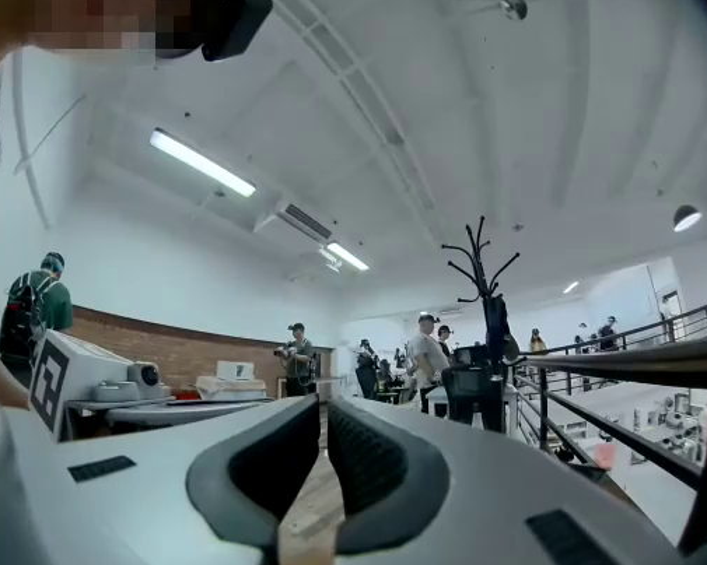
the spot at pixel x=450, y=153 further from lens than the spot at pixel x=266, y=309
Options: Yes | No
-> No
depth of the spot at pixel x=381, y=225
Options: 2.42 m | 4.22 m
-> 4.22 m
Estimate how far from the lens the spot at pixel x=375, y=185 is.
Options: 3.25 m | 5.41 m | 8.99 m
-> 3.25 m
the depth at the spot at pixel x=513, y=267?
Options: 4.81 m | 2.37 m
-> 4.81 m
